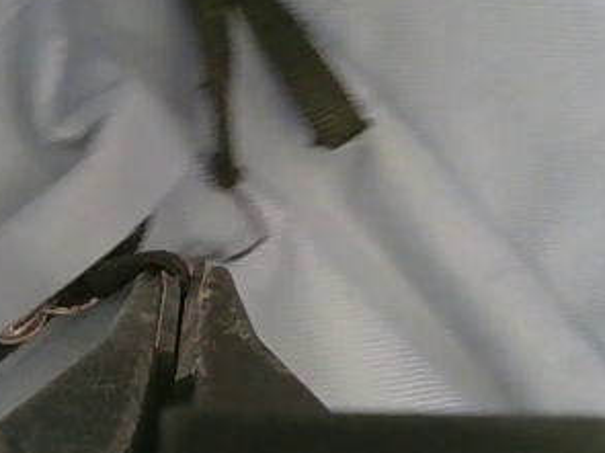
Say the depth of the surface at <382, 74>.
176 mm, roughly.
How much distance separates the camera from the surface at <585, 162>?
Around 175 mm.
what is distance of the surface at <368, 386> to the camera
That's 173 mm.
Estimate how far from the lens the surface at <95, 132> is.
It's roughly 161 mm from the lens.
Work out how far the surface at <81, 210> is from the camera's viewpoint.
It's roughly 158 mm from the lens.
From where this photo was taken, how far away is the surface at <177, 189>?
It's about 166 mm away.
How far back from the lens is the surface at <288, 179>?
The depth is 173 mm.
